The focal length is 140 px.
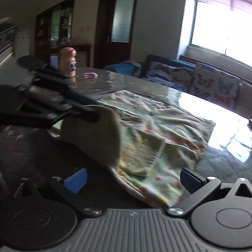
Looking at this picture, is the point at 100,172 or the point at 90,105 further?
the point at 100,172

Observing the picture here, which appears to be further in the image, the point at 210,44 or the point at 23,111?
the point at 210,44

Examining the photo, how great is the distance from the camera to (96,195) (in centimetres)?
17.9

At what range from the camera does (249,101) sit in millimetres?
1249

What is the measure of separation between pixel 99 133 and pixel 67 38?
3.395m

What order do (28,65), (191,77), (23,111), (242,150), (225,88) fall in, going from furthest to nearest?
(191,77) > (225,88) > (242,150) > (28,65) > (23,111)

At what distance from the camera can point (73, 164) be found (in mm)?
221

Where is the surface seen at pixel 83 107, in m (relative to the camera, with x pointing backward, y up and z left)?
(-0.181, 0.025, 0.055)

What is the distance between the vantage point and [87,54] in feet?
8.899

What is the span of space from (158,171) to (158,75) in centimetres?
176.6

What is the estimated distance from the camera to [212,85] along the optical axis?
148.1 cm

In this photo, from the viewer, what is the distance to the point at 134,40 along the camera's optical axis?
2090 millimetres

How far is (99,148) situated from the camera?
0.681 ft

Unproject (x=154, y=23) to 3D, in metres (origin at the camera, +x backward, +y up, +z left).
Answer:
(-1.778, 1.592, -0.408)

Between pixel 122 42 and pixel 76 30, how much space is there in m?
1.204

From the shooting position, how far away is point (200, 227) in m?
0.041

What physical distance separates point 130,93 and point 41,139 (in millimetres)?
345

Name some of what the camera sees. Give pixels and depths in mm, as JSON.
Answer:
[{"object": "cabinet", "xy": [55, 29], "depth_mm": 3491}]
